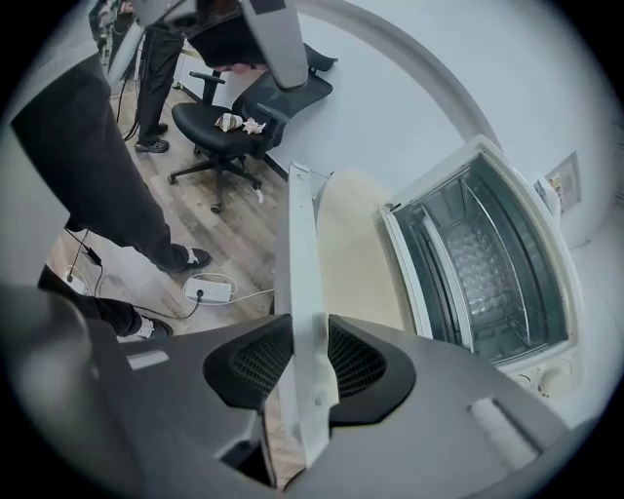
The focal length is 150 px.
(1) the depth at the spot at pixel (343, 134) in cm? Number only.
Solution: 88.8
(2) Distance from the spot at pixel (355, 152) to the spot at pixel (342, 252) in cm? Number only.
Solution: 103.8
(3) Would you say the spot at pixel (355, 172) sits under 70 centimetres away from the camera?
Solution: Yes
(4) Which is farther from the spot the photo was taken from, the spot at pixel (434, 193) or the spot at pixel (342, 252)?
Solution: spot at pixel (434, 193)
(5) From the camera's point of view, is the spot at pixel (299, 265) or the spot at pixel (390, 203) farther away?
Solution: spot at pixel (390, 203)
(6) Depth of the spot at pixel (355, 152) from the viewer in cm? Number only.
Solution: 93.4
(7) Next, the distance between the spot at pixel (434, 193) and the spot at pixel (343, 134). (in cm) Number only.
Solution: 94.5
